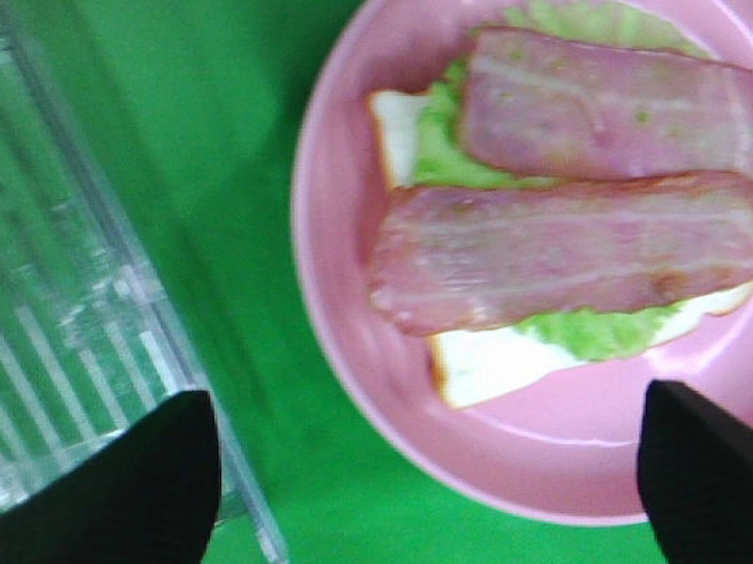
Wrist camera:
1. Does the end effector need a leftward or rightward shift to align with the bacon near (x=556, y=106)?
right
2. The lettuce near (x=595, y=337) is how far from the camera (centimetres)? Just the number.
23.6
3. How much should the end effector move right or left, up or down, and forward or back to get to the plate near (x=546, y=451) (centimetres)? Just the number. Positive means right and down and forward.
[4.6, 8.7, 11.0]
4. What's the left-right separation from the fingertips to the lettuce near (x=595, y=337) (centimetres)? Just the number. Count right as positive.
5.9
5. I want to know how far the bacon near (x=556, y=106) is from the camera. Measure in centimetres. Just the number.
21.6
